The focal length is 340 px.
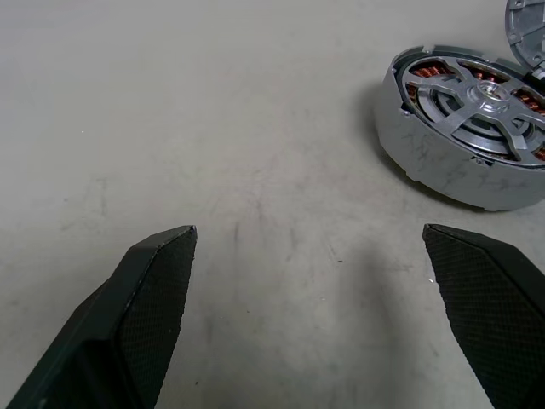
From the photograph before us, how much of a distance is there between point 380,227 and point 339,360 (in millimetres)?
48

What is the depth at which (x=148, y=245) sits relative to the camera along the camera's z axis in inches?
3.07

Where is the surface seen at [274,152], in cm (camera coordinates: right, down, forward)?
(0.1, -2.1, 13.4)

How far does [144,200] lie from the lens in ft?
0.368

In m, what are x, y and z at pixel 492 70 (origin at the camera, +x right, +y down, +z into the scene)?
(0.092, -0.057, 0.139)

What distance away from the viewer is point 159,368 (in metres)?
0.070

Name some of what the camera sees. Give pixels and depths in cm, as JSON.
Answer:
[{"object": "spoked rotor", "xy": [477, 97], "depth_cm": 12.3}]

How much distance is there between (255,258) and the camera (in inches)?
4.07

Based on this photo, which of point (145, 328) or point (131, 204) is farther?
point (131, 204)

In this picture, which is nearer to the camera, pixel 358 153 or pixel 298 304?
pixel 298 304

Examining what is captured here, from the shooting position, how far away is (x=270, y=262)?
4.09 inches

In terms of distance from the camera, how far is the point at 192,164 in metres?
0.125

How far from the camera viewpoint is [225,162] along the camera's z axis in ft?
0.421

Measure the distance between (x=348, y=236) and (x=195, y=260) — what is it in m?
0.051

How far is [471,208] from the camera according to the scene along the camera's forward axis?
12.4 centimetres

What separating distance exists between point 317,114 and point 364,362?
0.339 feet

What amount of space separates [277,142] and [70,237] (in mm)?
81

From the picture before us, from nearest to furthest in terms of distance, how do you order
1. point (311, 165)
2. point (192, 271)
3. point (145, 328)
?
point (145, 328) → point (192, 271) → point (311, 165)
